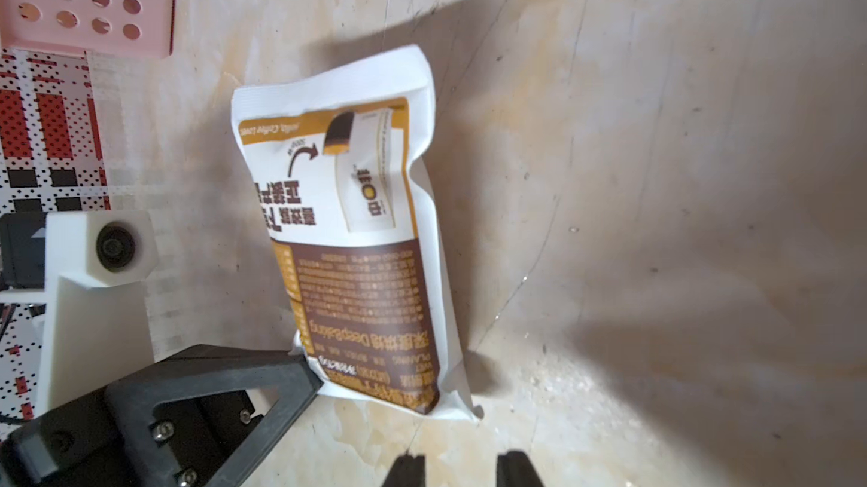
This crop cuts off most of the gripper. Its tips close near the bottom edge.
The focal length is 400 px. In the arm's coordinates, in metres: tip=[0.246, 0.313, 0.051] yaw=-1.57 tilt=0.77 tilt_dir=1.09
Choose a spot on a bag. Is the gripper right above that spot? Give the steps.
Bag: pixel (368, 252)
Spot straight below the gripper: (547, 412)
Error right in the picture ~ -0.039 m
Error up in the picture ~ 0.049 m
Picture right, in the arm's axes = (cos(yaw), sin(yaw)) = (cos(-1.57), sin(-1.57)) = (0.001, -1.000)
Picture up, in the arm's axes = (-sin(yaw), cos(yaw)) = (1.000, 0.001)
Move = error right * picture right + error up * picture up = -0.039 * (0.001, -1.000) + 0.049 * (1.000, 0.001) = (0.049, 0.039) m
Goal = tip + move = (0.246, 0.313) + (0.049, 0.039) = (0.295, 0.352) m
Distance to move = sqrt(0.049**2 + 0.039**2) = 0.063 m
Lined up (within 0.02 m)? 0.063 >= 0.02, so no
